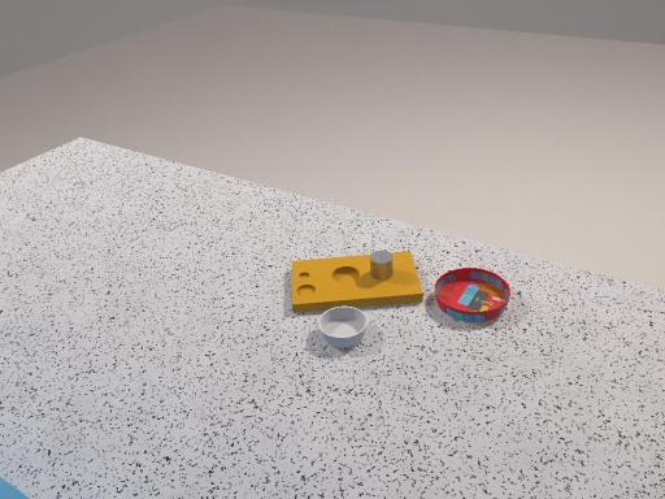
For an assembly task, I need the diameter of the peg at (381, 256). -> Around 3.8 cm.
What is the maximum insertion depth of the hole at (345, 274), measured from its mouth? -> Around 1.1 cm.
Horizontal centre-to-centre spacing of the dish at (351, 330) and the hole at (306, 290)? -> Around 11.0 cm.
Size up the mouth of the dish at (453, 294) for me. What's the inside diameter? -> Around 11.3 cm.
